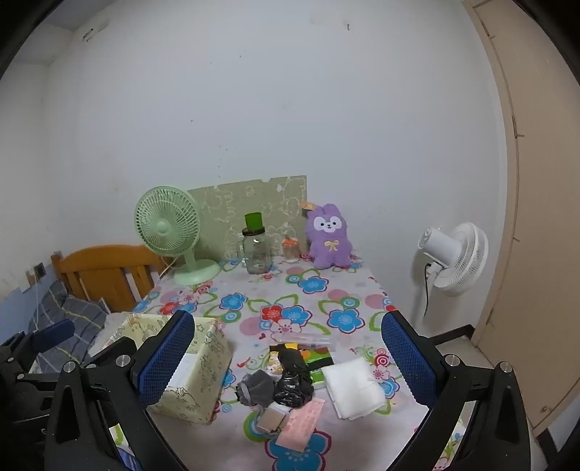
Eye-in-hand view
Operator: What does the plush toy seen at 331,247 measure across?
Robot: 12.4 centimeters
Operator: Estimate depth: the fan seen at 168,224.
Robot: 55.0 centimeters
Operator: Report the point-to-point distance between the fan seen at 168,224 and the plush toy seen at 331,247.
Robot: 48.3 centimeters
